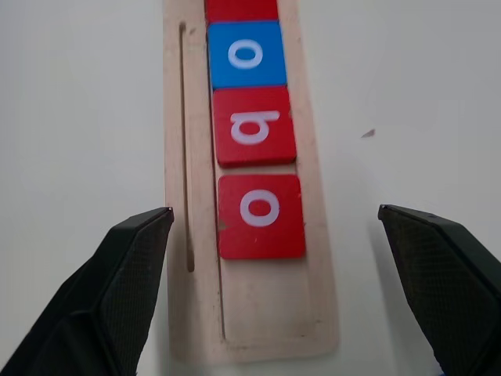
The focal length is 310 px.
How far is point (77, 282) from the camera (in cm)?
6.1
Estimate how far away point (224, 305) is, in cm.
11.9
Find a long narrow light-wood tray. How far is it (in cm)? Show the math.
Position in the image: (200, 259)
Endpoints: (165, 183), (320, 178)
Size in pixels = sqrt((320 - 165)**2 + (183 - 178)**2) = 155 px
True size ~ 6.4 cm
Depth = focal length * true size / size in pixels = 310 * 6.4 / 155 = 12.8 cm
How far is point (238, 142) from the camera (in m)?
0.13
